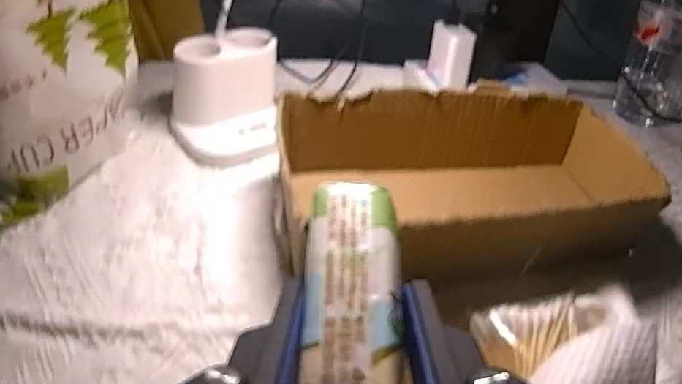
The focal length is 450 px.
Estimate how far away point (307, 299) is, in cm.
10.7
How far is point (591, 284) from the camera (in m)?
0.272
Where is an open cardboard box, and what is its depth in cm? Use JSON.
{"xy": [472, 165], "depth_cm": 35.8}
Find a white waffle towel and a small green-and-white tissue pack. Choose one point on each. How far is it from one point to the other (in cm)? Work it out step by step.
White waffle towel: pixel (597, 361), depth ~ 15.1 cm
Small green-and-white tissue pack: pixel (351, 288), depth ~ 10.7 cm
Offset in the image plane ~ 10.9 cm
Depth offset = 15.1 - 10.7 = 4.4 cm
Straight-line distance = sqrt(offset in the image plane**2 + depth offset**2) = sqrt(10.9**2 + 4.4**2) = 11.8 cm
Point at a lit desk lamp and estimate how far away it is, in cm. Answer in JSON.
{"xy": [225, 106], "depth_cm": 35.3}
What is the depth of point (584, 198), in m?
0.345
